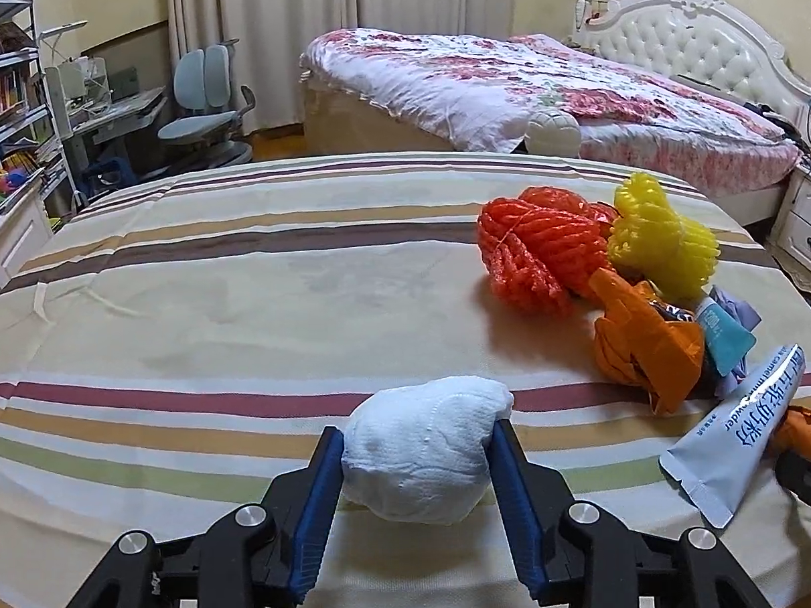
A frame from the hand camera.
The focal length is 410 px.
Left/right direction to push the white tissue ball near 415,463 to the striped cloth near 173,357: left.
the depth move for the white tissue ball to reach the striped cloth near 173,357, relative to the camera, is farther
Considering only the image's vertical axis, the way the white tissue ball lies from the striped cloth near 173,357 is down.
